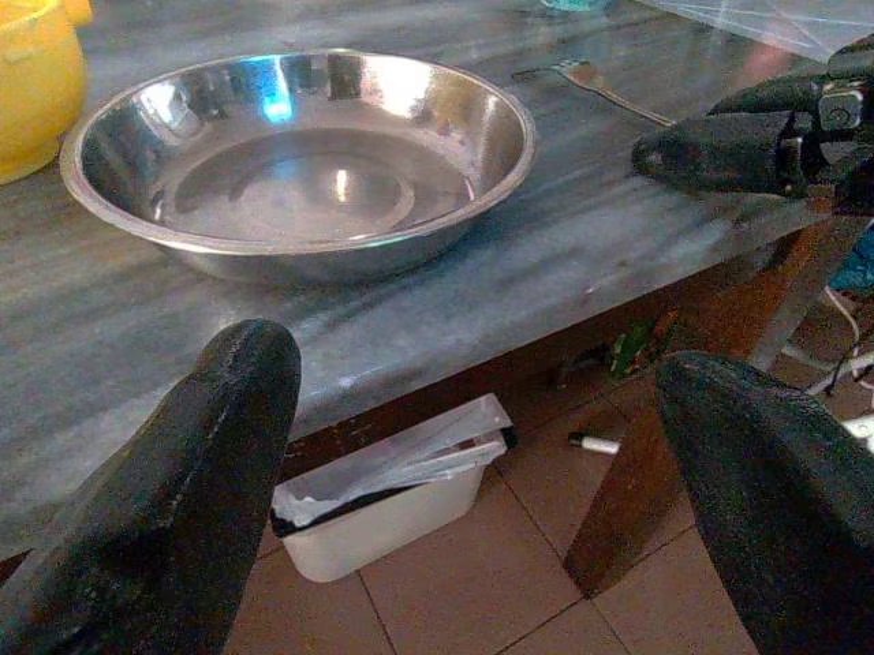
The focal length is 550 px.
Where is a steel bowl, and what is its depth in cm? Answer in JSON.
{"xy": [322, 164], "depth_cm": 23.8}
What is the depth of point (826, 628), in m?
0.061
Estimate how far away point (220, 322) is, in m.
0.171
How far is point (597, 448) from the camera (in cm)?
92.0
